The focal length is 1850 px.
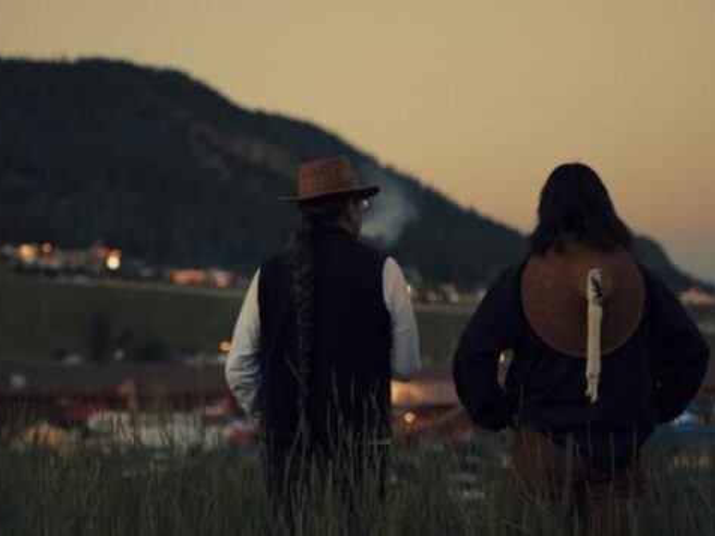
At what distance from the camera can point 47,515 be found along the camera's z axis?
17.3ft

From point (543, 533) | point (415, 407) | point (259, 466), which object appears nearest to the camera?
point (543, 533)

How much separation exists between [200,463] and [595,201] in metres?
1.88

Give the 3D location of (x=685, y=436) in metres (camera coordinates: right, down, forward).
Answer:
(1.19, 0.61, 6.68)

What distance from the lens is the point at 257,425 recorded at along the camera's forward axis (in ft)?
19.5

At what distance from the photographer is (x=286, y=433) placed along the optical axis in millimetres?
5553

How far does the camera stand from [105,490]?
5570 mm

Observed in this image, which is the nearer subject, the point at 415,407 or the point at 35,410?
the point at 35,410

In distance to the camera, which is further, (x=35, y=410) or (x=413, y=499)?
(x=35, y=410)

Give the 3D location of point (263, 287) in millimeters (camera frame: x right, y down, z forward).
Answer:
(-282, 59, 5540)

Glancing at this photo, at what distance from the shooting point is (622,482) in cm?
492

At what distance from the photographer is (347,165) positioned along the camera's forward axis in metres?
5.75

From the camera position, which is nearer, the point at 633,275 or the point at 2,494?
the point at 633,275

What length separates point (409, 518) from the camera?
5.19 metres

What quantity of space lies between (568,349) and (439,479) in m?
0.75

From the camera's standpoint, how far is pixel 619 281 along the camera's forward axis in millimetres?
4954

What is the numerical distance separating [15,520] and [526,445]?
5.57 feet

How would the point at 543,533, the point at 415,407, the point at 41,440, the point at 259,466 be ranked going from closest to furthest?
the point at 543,533 → the point at 259,466 → the point at 41,440 → the point at 415,407

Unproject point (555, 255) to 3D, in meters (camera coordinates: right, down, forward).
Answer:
(0.53, -0.03, 4.96)

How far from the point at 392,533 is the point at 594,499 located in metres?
0.56

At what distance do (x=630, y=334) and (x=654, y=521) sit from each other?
764 millimetres

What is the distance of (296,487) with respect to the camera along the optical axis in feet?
18.1

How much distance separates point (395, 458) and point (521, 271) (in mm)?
1169
